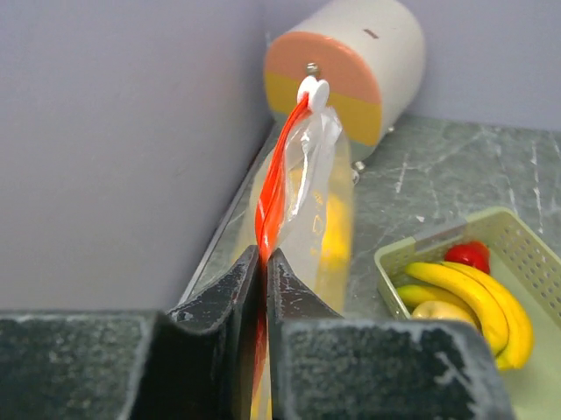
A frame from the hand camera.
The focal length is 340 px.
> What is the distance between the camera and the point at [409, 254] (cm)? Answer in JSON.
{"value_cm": 47.7}
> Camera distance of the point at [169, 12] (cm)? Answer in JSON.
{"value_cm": 42.5}
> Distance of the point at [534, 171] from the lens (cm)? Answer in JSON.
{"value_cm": 60.4}
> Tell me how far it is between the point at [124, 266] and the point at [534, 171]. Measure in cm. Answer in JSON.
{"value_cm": 69.0}
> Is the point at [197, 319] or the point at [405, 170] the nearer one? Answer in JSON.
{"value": "point at [197, 319]"}
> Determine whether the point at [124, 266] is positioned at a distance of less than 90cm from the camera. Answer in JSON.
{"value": true}
